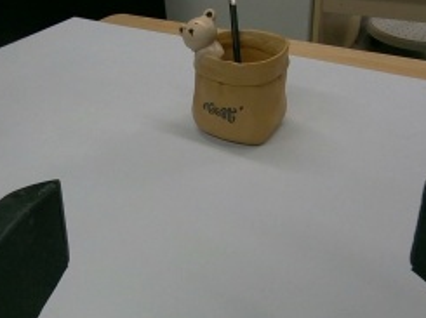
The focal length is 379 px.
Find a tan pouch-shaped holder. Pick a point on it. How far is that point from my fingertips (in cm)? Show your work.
Where the fingertips would meet: pixel (234, 192), depth ≈ 11.2 cm
Tan pouch-shaped holder: pixel (241, 87), depth ≈ 29.4 cm
Forward = object depth − fingertip depth = 29.4 − 11.2 = 18.2 cm
Right of the fingertips ≈ 2.0 cm
Down from the fingertips ≈ -7.1 cm
Distance = √(forward² + right² + down²) = √(18.2² + 2.0² + (-7.1)²) = 19.6 cm
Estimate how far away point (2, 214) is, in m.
0.071
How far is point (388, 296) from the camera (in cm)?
20.8
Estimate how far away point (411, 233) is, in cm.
24.0
